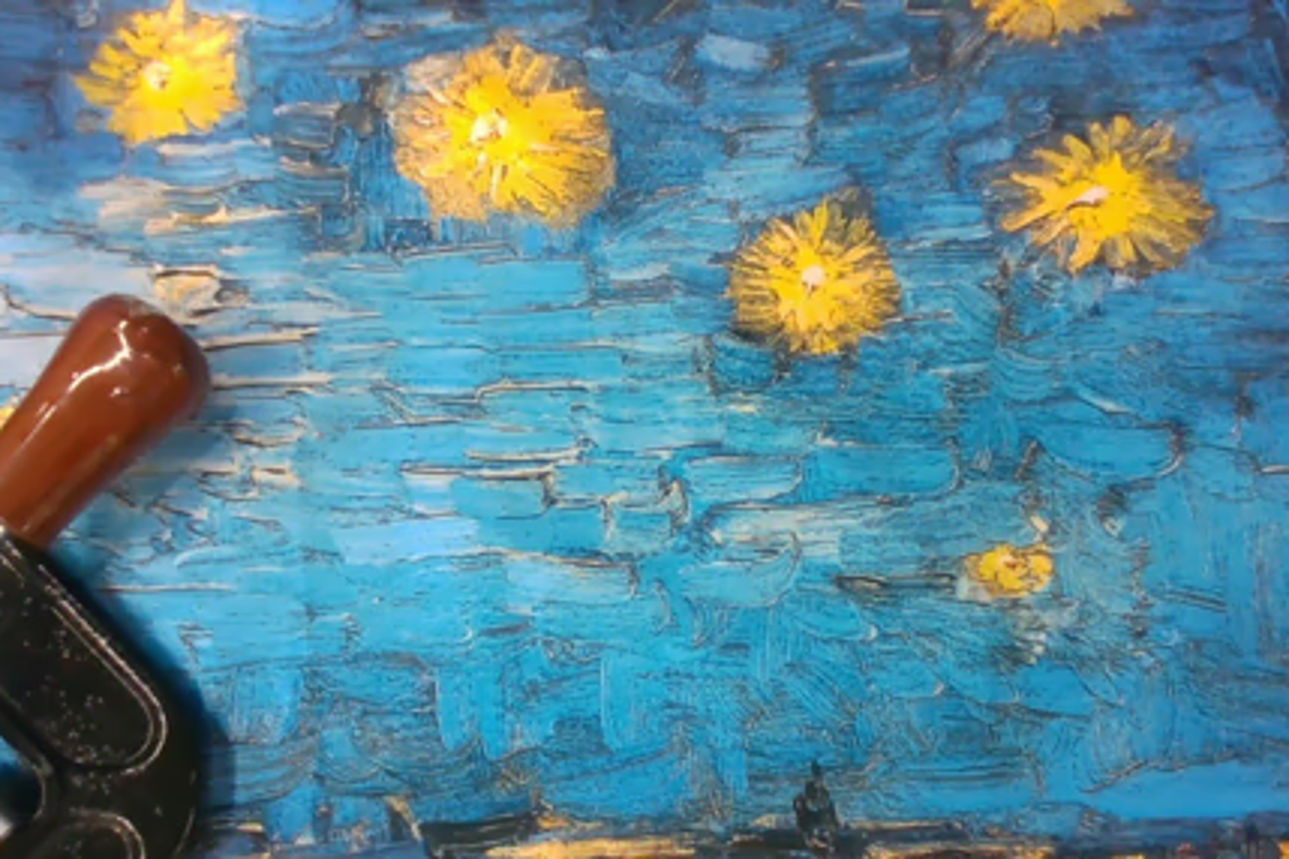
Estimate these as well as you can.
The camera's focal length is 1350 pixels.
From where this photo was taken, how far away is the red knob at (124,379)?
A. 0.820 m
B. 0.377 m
B
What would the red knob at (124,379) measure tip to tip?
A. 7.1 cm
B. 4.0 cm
A
